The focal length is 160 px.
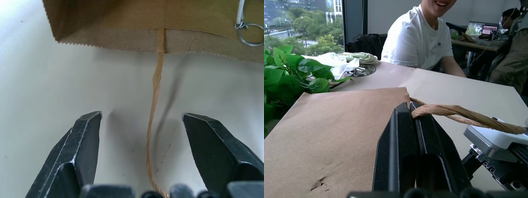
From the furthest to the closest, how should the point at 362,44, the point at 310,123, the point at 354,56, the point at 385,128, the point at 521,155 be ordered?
1. the point at 362,44
2. the point at 354,56
3. the point at 310,123
4. the point at 521,155
5. the point at 385,128

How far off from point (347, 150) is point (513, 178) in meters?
0.143

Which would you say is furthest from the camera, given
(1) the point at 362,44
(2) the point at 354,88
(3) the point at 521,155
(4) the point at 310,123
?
(1) the point at 362,44

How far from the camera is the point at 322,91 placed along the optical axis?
0.414 m

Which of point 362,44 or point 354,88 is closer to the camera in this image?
point 354,88

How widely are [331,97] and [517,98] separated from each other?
0.576 metres

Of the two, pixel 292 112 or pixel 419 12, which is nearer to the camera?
pixel 292 112

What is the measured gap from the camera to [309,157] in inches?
5.09

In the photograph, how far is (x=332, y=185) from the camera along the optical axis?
0.358 feet

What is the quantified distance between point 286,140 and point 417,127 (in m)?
0.138

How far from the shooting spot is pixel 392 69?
2.288ft

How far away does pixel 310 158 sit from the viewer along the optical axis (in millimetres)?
129

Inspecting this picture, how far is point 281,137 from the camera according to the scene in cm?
15.2

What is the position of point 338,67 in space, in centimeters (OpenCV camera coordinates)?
(-20.5, -11.6, 57.1)

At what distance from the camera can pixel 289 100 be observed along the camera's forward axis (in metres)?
0.370

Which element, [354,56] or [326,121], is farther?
[354,56]

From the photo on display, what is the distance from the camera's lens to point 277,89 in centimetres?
34.2

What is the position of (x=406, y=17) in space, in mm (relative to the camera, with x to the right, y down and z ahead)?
(50, -426, 827)

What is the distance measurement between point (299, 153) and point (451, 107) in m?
0.127

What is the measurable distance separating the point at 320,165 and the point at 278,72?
0.289 meters

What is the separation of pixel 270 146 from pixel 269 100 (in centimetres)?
24.9

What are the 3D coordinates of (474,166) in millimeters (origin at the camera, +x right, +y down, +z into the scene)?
(83, 70, 172)

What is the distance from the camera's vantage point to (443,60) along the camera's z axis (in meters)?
0.934
